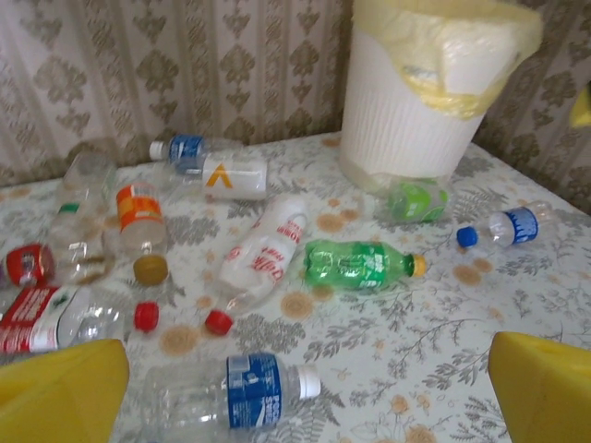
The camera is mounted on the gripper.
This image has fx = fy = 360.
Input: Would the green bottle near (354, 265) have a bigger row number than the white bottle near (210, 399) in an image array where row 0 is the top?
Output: no
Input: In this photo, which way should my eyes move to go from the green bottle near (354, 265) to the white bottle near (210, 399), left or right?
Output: left
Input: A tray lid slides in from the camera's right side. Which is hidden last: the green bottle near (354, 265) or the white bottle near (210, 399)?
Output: the white bottle
